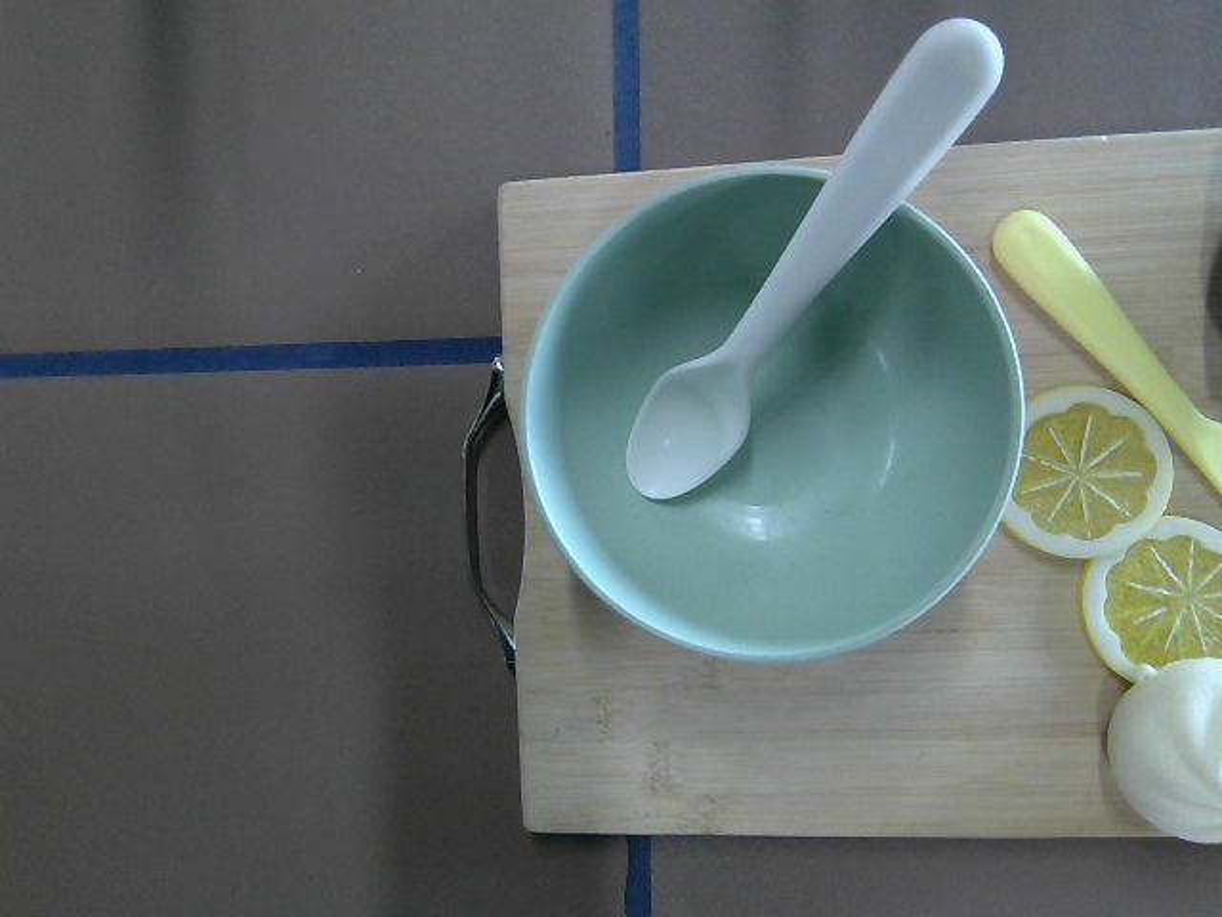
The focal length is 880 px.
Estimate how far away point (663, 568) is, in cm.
27.5
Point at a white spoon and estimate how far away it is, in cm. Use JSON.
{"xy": [690, 430], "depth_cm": 28.3}
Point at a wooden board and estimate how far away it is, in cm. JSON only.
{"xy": [961, 726], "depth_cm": 30.9}
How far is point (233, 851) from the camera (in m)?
0.36
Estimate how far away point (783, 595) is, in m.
0.27
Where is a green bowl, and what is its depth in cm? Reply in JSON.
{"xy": [860, 501], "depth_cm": 27.7}
